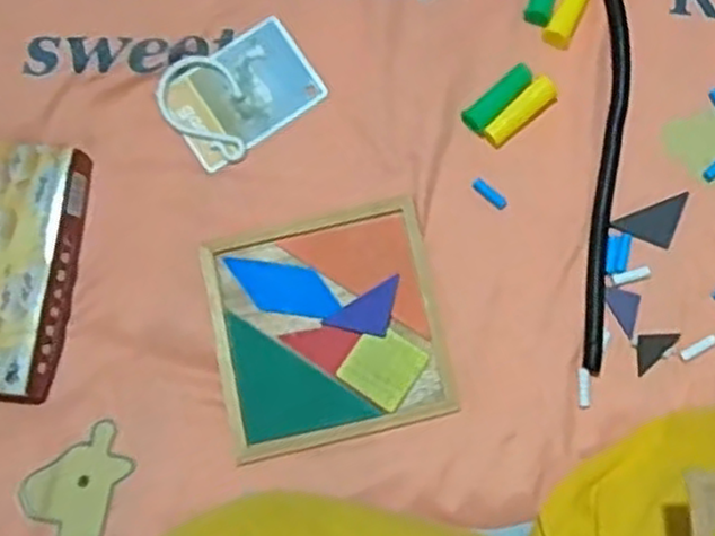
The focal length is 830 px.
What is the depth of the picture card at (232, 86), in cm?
57.5
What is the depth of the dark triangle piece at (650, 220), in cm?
56.0
